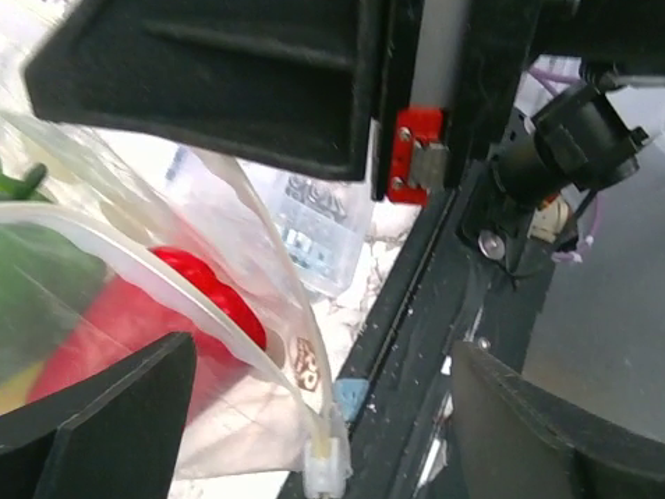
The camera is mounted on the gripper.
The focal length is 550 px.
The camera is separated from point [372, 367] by 40.9 centimeters.
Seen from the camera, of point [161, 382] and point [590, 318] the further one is point [590, 318].
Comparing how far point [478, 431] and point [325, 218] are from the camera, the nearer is point [478, 431].
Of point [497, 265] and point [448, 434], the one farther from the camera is point [497, 265].
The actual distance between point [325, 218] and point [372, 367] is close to 12.1 centimeters.
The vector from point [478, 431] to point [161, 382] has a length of 7.2 centimeters.
